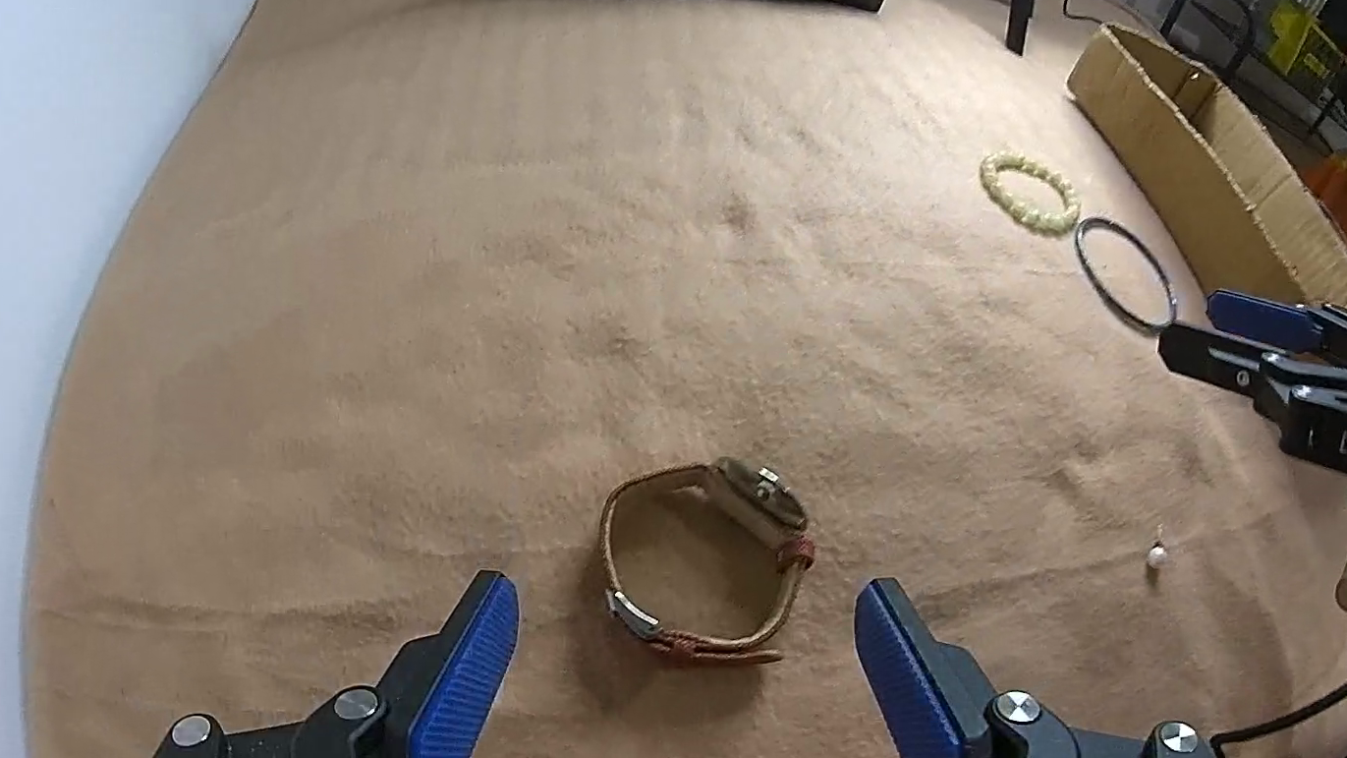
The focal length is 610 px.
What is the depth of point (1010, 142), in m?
0.275
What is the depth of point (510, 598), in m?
0.113
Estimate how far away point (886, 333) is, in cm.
21.0
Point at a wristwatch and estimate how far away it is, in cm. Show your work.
Position in the image: (747, 494)
Edge pixels: (706, 464), (706, 663)
Span in the image = 663 - 464 = 199 px
True span ~ 5.4 cm
Distance from the camera = focal length * true span / span in the image = 610 * 5.4 / 199 = 16.6 cm
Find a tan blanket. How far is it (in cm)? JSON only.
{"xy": [474, 250], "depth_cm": 21.4}
